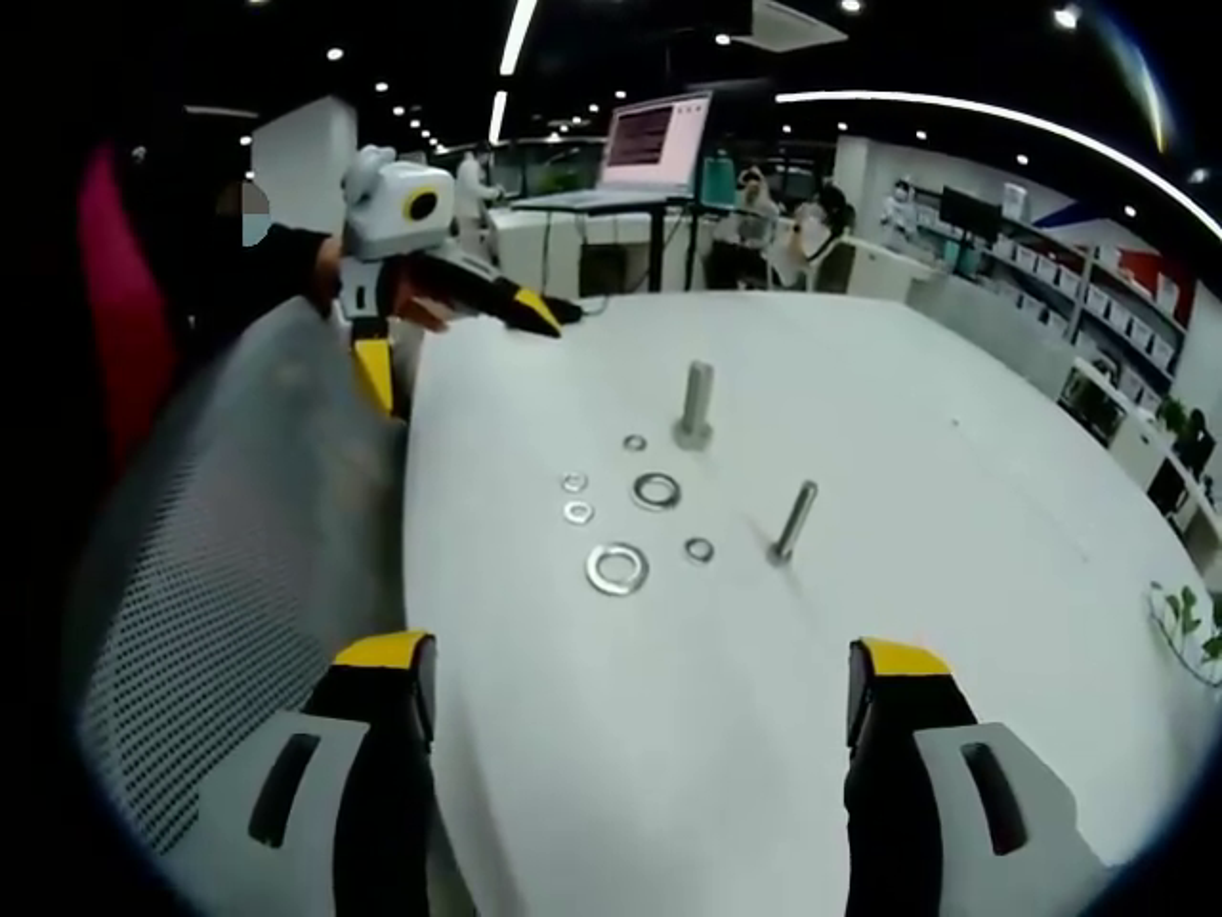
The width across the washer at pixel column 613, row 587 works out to 36 mm.
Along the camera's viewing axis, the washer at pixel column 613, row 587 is 221 mm out.
